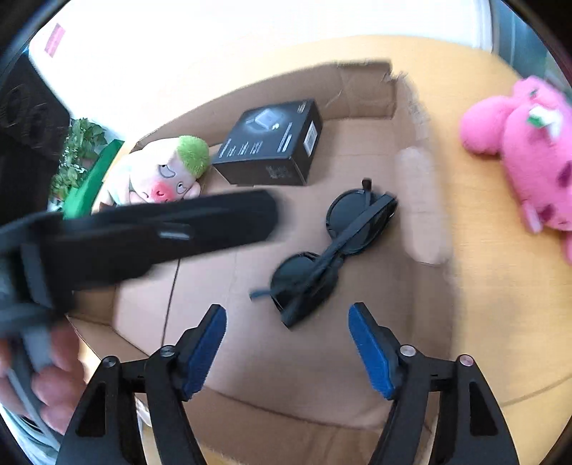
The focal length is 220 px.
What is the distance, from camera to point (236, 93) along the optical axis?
0.22 meters

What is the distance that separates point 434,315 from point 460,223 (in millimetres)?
118

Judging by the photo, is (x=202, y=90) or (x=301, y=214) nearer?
(x=301, y=214)

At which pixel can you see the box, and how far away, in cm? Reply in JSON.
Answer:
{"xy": [417, 118], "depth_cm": 14.0}

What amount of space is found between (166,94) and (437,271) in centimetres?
99.8

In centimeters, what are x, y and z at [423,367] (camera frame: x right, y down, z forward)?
(5.1, 4.4, 6.1)

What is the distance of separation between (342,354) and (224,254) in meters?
0.16

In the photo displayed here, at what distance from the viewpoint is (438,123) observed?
0.21m

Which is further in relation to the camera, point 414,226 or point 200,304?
point 200,304

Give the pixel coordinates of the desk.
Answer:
[501, 304]

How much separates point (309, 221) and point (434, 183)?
0.416 ft

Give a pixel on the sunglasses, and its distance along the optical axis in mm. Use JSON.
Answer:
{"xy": [331, 247], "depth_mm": 180}

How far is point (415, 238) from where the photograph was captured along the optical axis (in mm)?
114

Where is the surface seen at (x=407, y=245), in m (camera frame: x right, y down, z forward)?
(0.108, -0.002, 0.175)

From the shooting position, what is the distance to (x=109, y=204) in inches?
10.31

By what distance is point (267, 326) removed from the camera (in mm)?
197

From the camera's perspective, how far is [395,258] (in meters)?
0.18

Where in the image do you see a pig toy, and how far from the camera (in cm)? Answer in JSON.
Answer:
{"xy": [168, 168], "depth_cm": 22.8}

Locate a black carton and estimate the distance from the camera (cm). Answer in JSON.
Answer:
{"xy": [272, 143], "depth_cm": 20.8}

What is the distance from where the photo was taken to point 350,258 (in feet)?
0.63

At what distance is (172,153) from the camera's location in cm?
22.6

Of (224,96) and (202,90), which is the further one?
(202,90)
